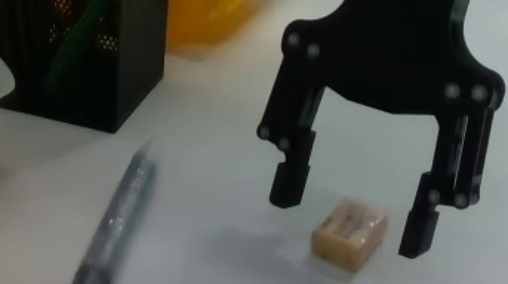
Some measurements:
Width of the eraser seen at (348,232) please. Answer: approx. 1.0 inches
